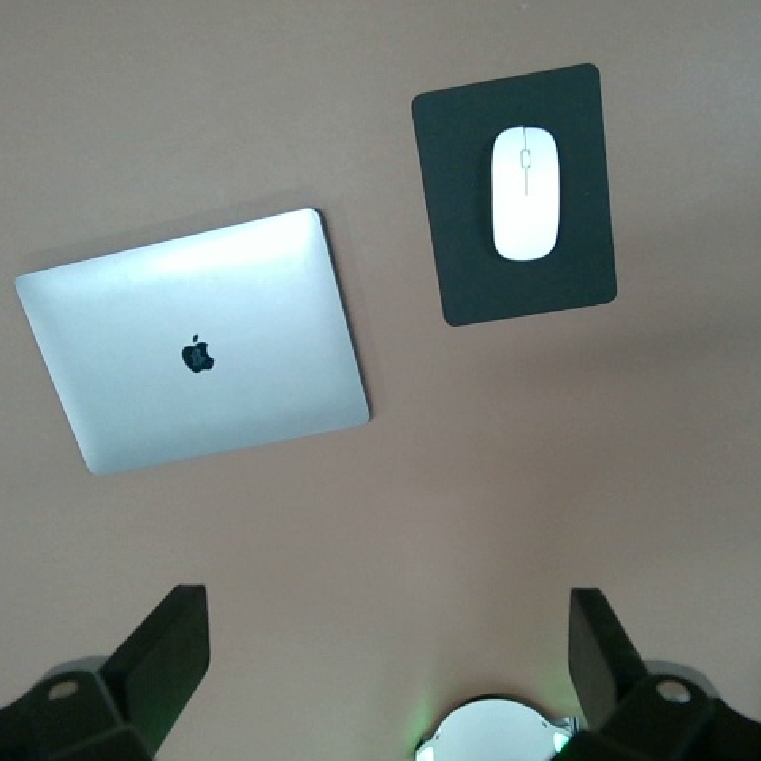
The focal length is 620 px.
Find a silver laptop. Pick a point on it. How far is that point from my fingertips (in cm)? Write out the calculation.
Where the fingertips would meet: at (388, 619), depth ≈ 16.4 cm
Silver laptop: at (197, 344), depth ≈ 59.6 cm
Forward = object depth − fingertip depth = 59.6 − 16.4 = 43.2 cm
Right of the fingertips ≈ -21.3 cm
Down from the fingertips ≈ -10.4 cm
Distance = √(forward² + right² + down²) = √(43.2² + (-21.3)² + (-10.4)²) = 49.3 cm
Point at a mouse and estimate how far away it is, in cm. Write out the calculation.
Location: (525, 154)
Opposite edges: (525, 127), (525, 260)
Size in the image = 260 − 127 = 133 px
Physical size ≈ 11.3 cm
Depth = focal length × physical size / size in the image = 620 × 11.3 / 133 = 52.7 cm
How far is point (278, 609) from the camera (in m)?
0.692
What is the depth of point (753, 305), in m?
0.580
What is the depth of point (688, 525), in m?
0.647
